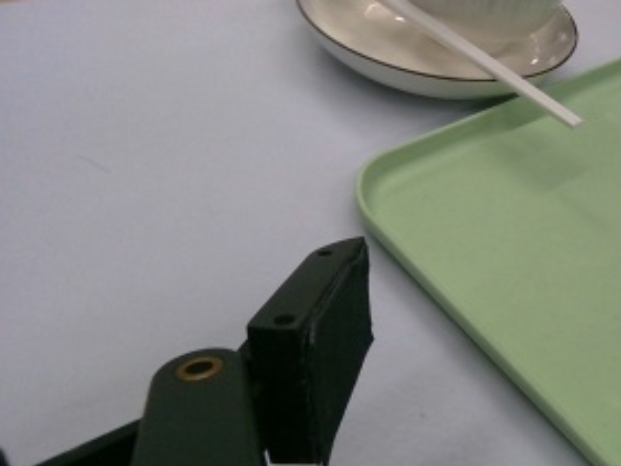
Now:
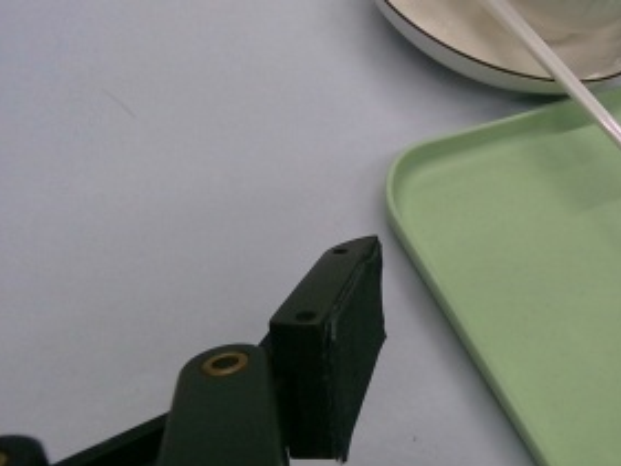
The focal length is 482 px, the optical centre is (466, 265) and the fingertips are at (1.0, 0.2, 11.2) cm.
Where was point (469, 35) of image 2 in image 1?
[413, 60]
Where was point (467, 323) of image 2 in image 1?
[455, 300]
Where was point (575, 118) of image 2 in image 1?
[524, 114]
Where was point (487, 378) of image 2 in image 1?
[485, 350]
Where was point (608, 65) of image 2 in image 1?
[545, 62]
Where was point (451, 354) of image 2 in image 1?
[445, 332]
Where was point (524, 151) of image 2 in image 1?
[481, 148]
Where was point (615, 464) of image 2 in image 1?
out of view
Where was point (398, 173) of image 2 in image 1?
[366, 181]
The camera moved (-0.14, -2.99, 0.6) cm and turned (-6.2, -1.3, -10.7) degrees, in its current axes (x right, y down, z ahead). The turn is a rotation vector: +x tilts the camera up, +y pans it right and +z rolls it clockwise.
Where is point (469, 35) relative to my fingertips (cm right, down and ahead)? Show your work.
In image 1: (413, 60)
Lens distortion: small
Without the rotation = (413, 60) rotated by (6.2, 1.3, 10.7) degrees = (467, -10)
Shift in y = -10 - 35 = -45 px
Pixels from centre = -10 - 265 = -275 px
Depth = (focal length * move down - pixels from centre * move ahead) / shift = (482 * (-2.99) - (-275) * 0.6) / (-45) = (-1441.18 - (-165)) / (-45) = -1276.18 / (-45) = 28.4 cm
Right of the camera: about 0.1 cm
Down from the camera: about -13.7 cm
From the fingertips = (right, down, depth) - fingertips = (0.1, -13.7, 28.4) - (1.0, 0.2, 11.2) = (-0.9, -13.9, 17.2) cm
Between the fingers? no
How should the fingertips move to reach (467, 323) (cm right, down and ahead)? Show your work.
In image 1: (455, 300)
Lens distortion: small
Without the rotation = (455, 300) rotated by (6.2, 1.3, 10.7) degrees = (464, 246)
Shift in y = 246 - 323 = -77 px
Pixels from centre = 246 - 265 = -19 px
Depth = (focal length * move down - pixels from centre * move ahead) / shift = (482 * (-2.99) - (-19) * 0.6) / (-77) = (-1441.18 - (-11.4)) / (-77) = -1429.78 / (-77) = 18.6 cm
Right of the camera = (x - centre x) * depth / focal length = (467 - 466) * 18.6 / 482 = 0.0 cm
Down from the camera = (y - centre y) * depth / focal length = (323 - 265) * 18.6 / 482 = 2.2 cm
From the fingertips = (right, down, depth) - fingertips = (0.0, 2.2, 18.6) - (1.0, 0.2, 11.2) = (-1.0, 2.0, 7.4) cm
Between the fingers? no
